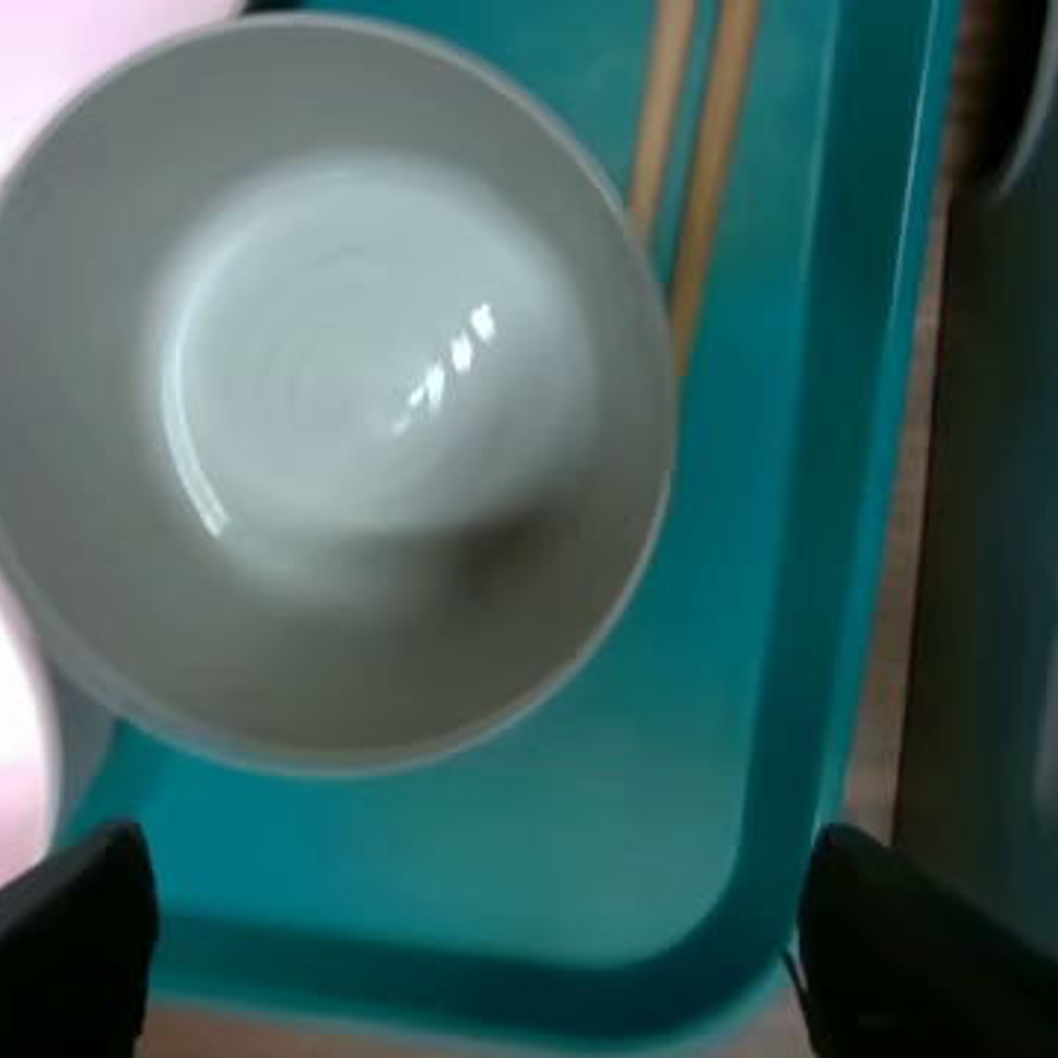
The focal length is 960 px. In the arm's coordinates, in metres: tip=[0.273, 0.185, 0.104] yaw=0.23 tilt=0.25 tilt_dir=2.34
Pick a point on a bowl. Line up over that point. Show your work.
Bowl: at (310, 386)
Where the gripper would land: (530, 640)
Error right in the image: about -0.049 m
Error up in the image: about 0.040 m
Image right, in the arm's axes = (cos(yaw), sin(yaw)) = (cos(0.23), sin(0.23)) = (0.974, 0.228)
Image up, in the arm's axes = (-sin(yaw), cos(yaw)) = (-0.228, 0.974)
Move = error right * image right + error up * image up = -0.049 * (0.974, 0.228) + 0.040 * (-0.228, 0.974) = (-0.057, 0.028) m
Goal = tip + move = (0.273, 0.185) + (-0.057, 0.028) = (0.216, 0.213) m
Length of the move = sqrt((-0.057)^2 + 0.028^2) = 0.064 m
Lined up before moving (within 0.02 m)? 0.064 >= 0.02, so no
